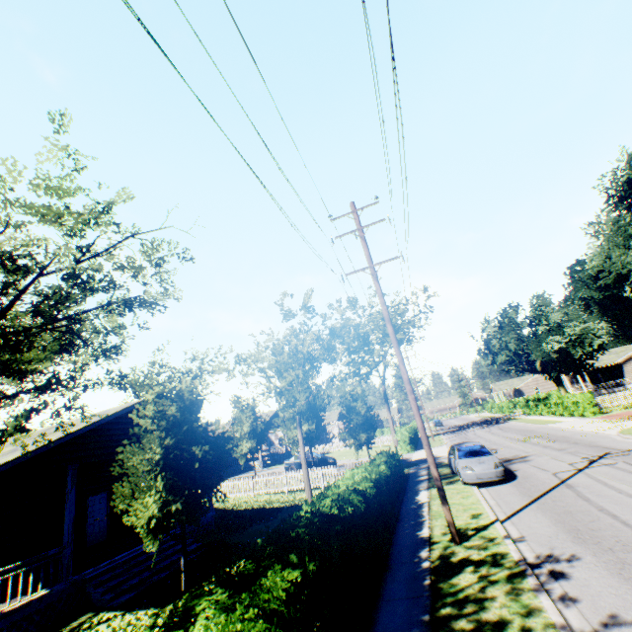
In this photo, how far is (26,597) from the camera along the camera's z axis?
9.04m

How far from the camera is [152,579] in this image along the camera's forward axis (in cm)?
1127

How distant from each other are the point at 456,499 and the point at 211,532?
11916 millimetres

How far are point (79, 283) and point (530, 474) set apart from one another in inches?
725

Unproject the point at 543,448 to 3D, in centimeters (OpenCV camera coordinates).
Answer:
(1414, 825, 1962)

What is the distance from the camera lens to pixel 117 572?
35.6ft

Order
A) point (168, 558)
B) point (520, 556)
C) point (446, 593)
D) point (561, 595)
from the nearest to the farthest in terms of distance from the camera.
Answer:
point (561, 595), point (446, 593), point (520, 556), point (168, 558)

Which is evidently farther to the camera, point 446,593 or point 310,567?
point 446,593

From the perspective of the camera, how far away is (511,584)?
6379mm

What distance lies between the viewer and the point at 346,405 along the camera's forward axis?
964 inches

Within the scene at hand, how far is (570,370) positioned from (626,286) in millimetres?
30776

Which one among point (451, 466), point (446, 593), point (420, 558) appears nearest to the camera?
point (446, 593)

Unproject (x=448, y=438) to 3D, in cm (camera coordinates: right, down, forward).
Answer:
(1618, 1498, 3850)

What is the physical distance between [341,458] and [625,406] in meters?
28.4

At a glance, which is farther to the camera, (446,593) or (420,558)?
(420,558)

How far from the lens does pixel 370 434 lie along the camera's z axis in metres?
22.9

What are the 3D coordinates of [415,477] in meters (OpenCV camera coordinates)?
(6.04, 9.83, 19.23)

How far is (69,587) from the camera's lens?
1005cm

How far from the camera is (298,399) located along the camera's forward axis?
15.5m

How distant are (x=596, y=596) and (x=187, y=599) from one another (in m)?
6.99

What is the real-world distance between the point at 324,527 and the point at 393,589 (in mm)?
2674

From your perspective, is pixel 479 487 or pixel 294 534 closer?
pixel 294 534

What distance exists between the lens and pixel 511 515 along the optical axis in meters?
10.2
